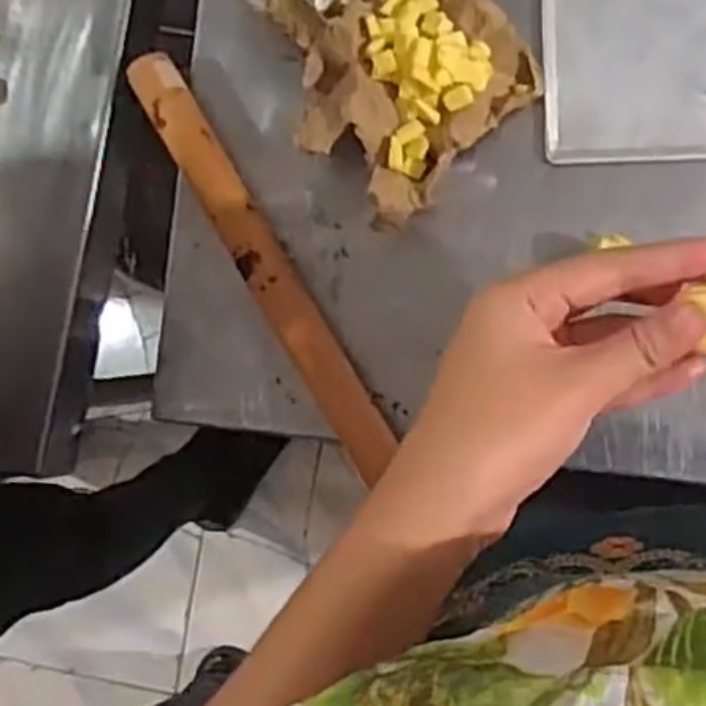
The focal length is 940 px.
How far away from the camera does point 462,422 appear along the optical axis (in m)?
0.319

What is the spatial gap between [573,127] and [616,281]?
232 millimetres

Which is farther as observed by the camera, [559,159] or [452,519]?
[559,159]

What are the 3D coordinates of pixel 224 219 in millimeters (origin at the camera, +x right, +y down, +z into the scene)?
(-73, -79, 557)

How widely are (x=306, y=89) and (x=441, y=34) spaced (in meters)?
0.088

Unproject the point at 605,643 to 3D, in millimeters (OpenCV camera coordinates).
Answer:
(66, 75, 240)

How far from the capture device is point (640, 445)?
0.532 meters

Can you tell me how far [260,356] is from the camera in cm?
58.6

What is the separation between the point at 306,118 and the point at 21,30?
8.60 inches

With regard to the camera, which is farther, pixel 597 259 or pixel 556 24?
pixel 556 24

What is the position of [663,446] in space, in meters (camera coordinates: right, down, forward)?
(0.181, 0.055, 0.530)

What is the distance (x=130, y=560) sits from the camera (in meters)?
1.087

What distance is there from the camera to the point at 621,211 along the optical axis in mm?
529

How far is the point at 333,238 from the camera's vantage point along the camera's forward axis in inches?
22.38

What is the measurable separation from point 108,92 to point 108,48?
2.8cm

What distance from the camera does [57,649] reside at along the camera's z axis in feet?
4.625

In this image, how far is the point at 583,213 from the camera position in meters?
0.535

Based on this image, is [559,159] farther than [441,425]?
Yes

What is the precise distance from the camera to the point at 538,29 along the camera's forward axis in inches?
20.99

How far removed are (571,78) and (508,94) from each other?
0.133 ft

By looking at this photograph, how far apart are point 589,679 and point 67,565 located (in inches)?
35.35
